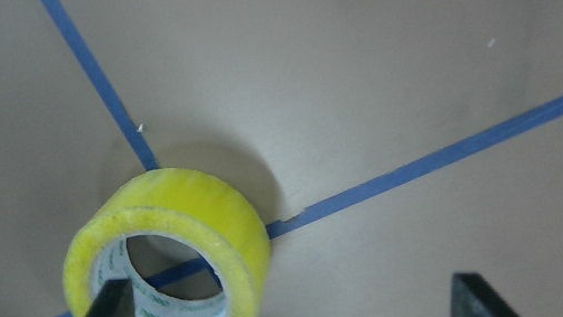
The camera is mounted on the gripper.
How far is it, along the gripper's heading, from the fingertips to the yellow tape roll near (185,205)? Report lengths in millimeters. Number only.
113
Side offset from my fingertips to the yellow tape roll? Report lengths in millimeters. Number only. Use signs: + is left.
47
